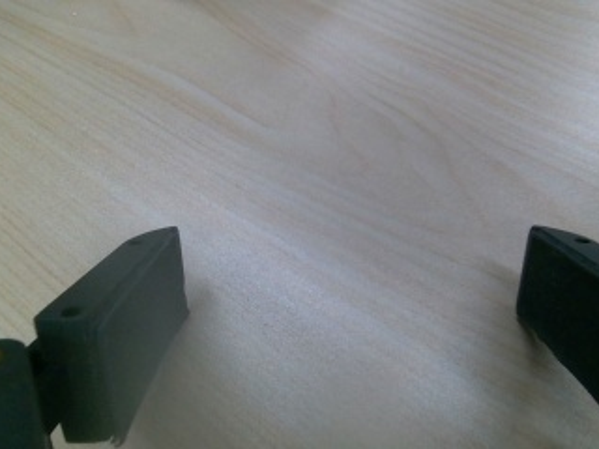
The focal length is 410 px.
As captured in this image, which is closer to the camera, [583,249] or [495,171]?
[583,249]

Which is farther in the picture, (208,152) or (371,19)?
(371,19)

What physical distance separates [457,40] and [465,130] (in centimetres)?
4.2

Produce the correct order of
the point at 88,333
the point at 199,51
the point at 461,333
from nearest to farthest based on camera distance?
the point at 88,333
the point at 461,333
the point at 199,51

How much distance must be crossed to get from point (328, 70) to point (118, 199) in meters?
0.080

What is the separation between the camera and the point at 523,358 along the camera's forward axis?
3.67 inches

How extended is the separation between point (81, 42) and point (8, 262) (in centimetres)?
8.7

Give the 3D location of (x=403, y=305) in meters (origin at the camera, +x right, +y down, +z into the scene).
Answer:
(0.026, 0.020, 0.100)

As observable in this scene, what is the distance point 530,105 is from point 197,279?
11.7cm

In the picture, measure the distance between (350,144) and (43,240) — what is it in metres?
0.091

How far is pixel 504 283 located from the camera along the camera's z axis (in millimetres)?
102

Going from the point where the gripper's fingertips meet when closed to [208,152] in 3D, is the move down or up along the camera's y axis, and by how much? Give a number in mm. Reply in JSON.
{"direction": "up", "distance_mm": 28}

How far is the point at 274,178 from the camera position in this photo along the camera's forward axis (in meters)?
0.119

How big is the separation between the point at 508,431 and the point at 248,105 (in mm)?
114

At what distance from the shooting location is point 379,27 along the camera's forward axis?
0.149 m

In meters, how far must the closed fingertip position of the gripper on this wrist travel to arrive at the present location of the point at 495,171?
0.050

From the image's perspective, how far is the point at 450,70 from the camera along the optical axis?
0.138 meters

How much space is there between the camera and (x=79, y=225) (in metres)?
0.115

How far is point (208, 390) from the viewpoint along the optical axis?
3.69 inches

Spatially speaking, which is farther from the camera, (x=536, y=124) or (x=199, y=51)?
(x=199, y=51)

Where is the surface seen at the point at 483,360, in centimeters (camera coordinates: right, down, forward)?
(4.3, 3.2, 9.3)

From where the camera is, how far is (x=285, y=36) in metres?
0.149

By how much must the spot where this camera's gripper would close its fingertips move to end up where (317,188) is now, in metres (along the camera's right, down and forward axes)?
(-0.008, -0.017, 0.006)

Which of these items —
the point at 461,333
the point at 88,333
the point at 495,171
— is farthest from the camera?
the point at 495,171

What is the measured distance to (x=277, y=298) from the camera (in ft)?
0.337

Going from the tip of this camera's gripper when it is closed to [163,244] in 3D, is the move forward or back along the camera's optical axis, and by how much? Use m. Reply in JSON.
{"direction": "back", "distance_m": 0.034}

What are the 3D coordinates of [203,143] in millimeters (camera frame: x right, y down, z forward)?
(-30, -25, 127)
